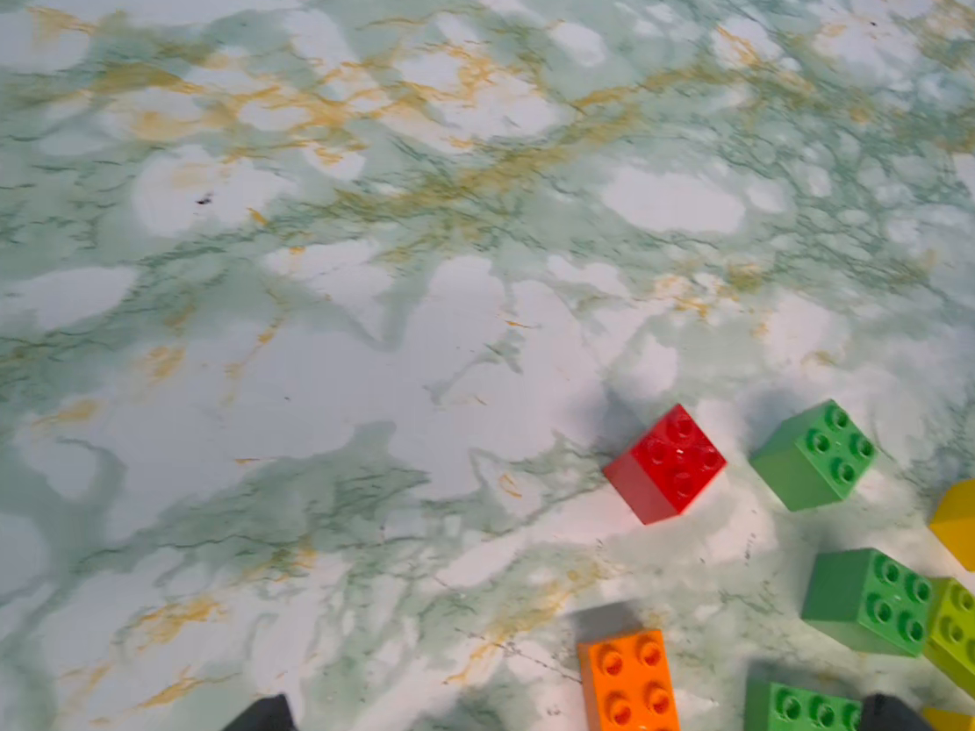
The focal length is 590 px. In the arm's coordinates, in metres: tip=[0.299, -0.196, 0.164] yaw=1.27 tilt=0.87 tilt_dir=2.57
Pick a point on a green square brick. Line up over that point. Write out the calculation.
Green square brick: pixel (867, 597)
Spot straight below the gripper: (446, 671)
Offset right in the picture: about 0.168 m
Offset up in the picture: about 0.026 m
Picture right, in the arm's axes = (cos(yaw), sin(yaw)) = (cos(1.27), sin(1.27)) = (0.296, 0.955)
Picture up, in the arm's axes = (-sin(yaw), cos(yaw)) = (-0.955, 0.296)
Move = offset right * picture right + offset up * picture up = 0.168 * (0.296, 0.955) + 0.026 * (-0.955, 0.296) = (0.025, 0.168) m
Target = tip + move = (0.299, -0.196) + (0.025, 0.168) = (0.324, -0.028) m
Distance to move = sqrt(0.025^2 + 0.168^2) = 0.170 m
Lined up to begin with (within 0.02 m)? 0.170 >= 0.02, so no
